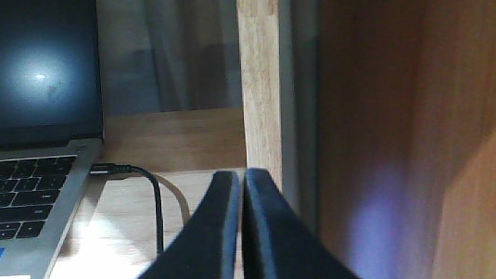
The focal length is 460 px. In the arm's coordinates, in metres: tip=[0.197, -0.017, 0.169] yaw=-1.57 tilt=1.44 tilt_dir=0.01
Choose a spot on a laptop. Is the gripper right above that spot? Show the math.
Laptop: at (7, 113)
Where the gripper would land: below the image
Error right in the image ≈ -0.241 m
Error up in the image ≈ 0.319 m
Image right, in the arm's axes = (cos(yaw), sin(yaw)) = (cos(-1.57), sin(-1.57)) = (0.001, -1.000)
Image up, in the arm's axes = (-sin(yaw), cos(yaw)) = (1.000, 0.001)
Move = error right × image right + error up × image up = -0.241 × (0.001, -1.000) + 0.319 × (1.000, 0.001) = (0.319, 0.241) m
New position = tip + move = (0.197, -0.017) + (0.319, 0.241) = (0.516, 0.224) m
Length of the move = √(0.319² + 0.241²) = 0.400 m
Lined up (within 0.02 m)? 0.400 ≥ 0.02, so no
